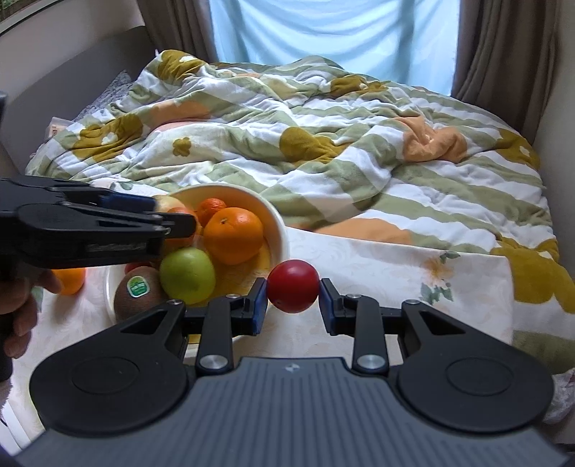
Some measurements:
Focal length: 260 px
Given the surface at (475, 78) and the surface at (445, 305), the farther one from the lens is the surface at (475, 78).
distance from the surface at (445, 305) to the surface at (475, 78) is roughly 110.4 centimeters
Between the surface at (363, 286) and the surface at (329, 77), the one that comes first in depth is the surface at (363, 286).
The surface at (474, 325) has a depth from the camera of 19.2 centimeters.
